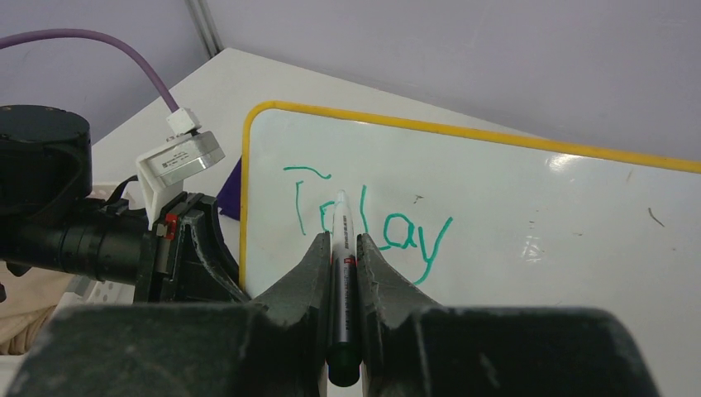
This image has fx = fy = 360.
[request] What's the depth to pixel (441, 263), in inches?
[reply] ~9.7 inches
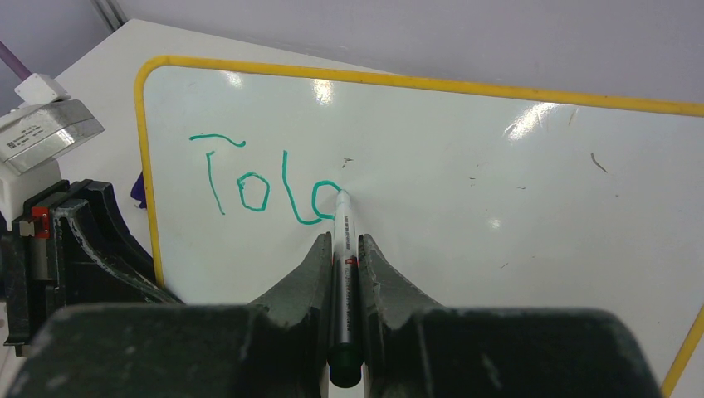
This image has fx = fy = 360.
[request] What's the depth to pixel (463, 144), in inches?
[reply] ~7.8 inches
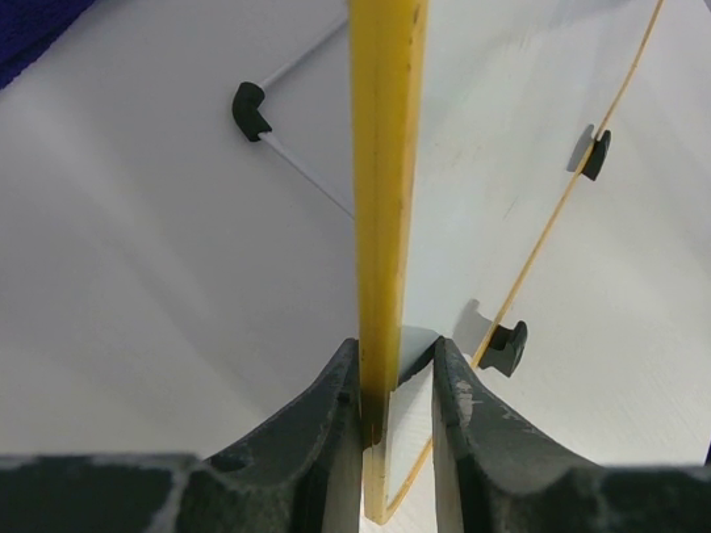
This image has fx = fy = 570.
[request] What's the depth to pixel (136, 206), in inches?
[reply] ~8.5 inches
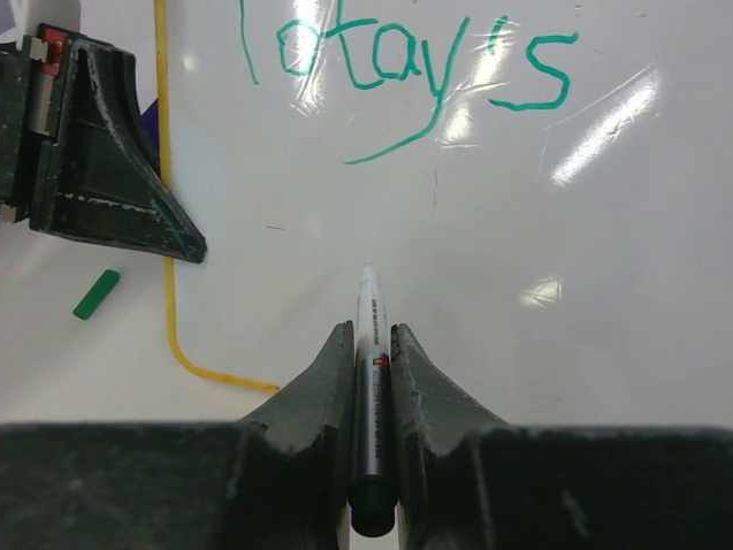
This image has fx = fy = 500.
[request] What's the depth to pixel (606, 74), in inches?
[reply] ~8.5 inches
